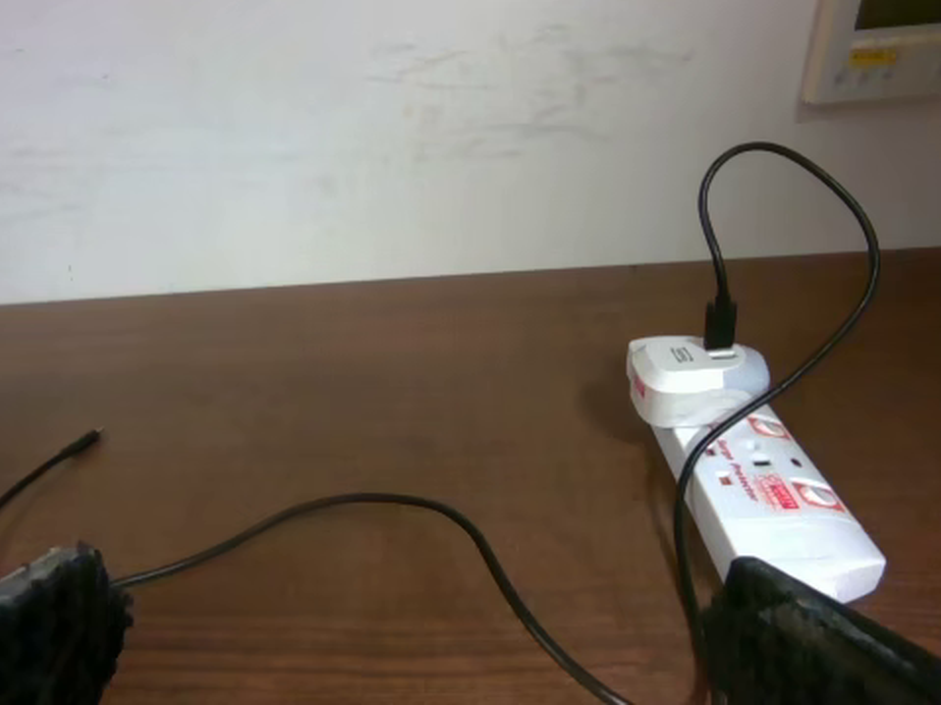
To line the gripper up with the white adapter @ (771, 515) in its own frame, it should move 16 cm to the right and 12 cm down.
